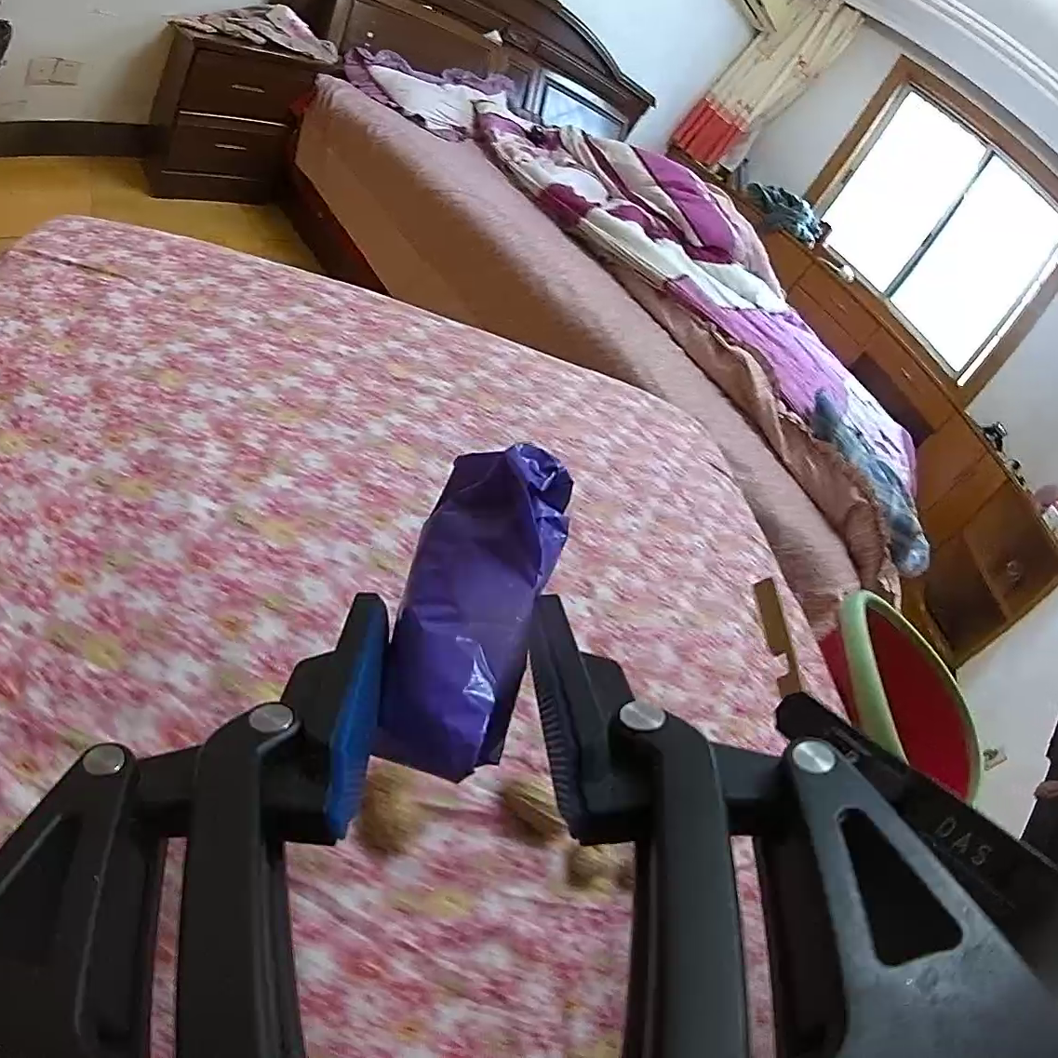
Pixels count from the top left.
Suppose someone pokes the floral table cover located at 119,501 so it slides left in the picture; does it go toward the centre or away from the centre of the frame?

Away from the centre.

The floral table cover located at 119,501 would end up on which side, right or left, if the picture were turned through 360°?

Left.

